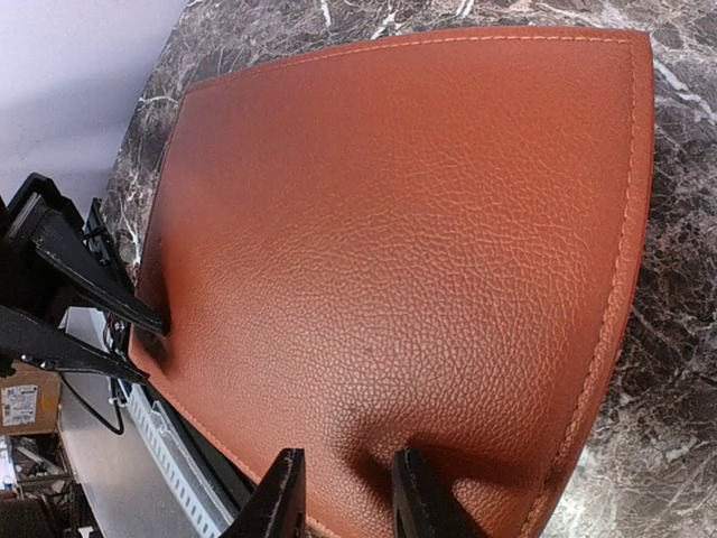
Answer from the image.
If you measured straight from the spot at pixel (150, 178) to the spot at pixel (495, 187) with a ruler, what would you get? -> Somewhere around 42.8 centimeters.
Please report the distance between the lens and the spot at pixel (146, 46). -> Around 48.7 centimeters.
How much further away from here is the spot at pixel (150, 178) than the spot at pixel (564, 309)? -> The spot at pixel (150, 178) is 33.1 centimeters farther back.
